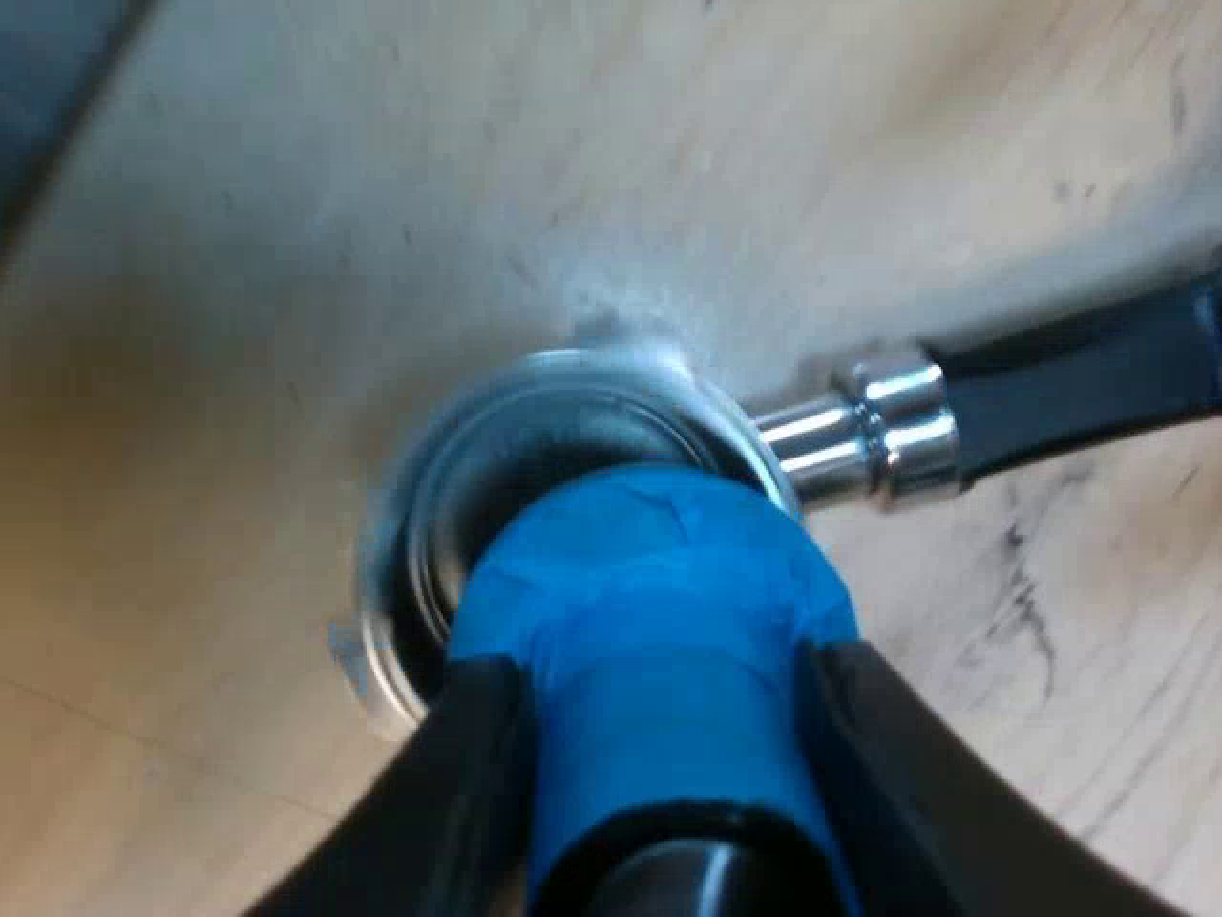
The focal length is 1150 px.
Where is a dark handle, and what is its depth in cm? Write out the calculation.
Position in the image: (1135, 363)
Opposite edges: (1076, 315), (1108, 435)
Size in the image = √((1108 − 1076)² + (435 − 315)²) = 124 px
Physical size ≈ 1.9 cm
Depth = focal length × physical size ÷ size in the image = 1150 × 1.9 ÷ 124 = 17.6 cm
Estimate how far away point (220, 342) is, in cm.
17.8
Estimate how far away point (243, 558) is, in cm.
18.1
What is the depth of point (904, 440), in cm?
17.3
